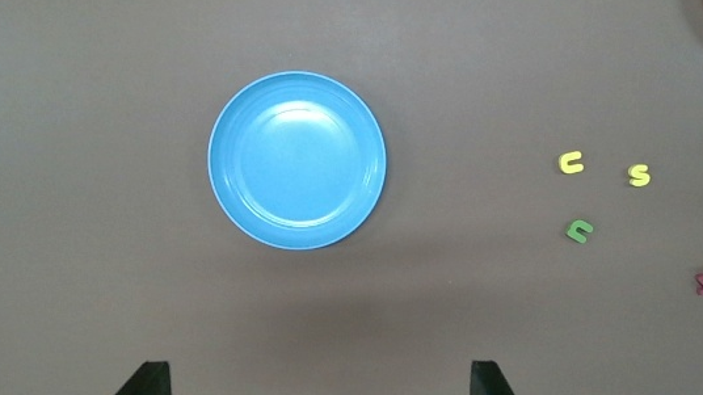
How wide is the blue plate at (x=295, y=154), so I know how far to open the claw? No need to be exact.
20 cm

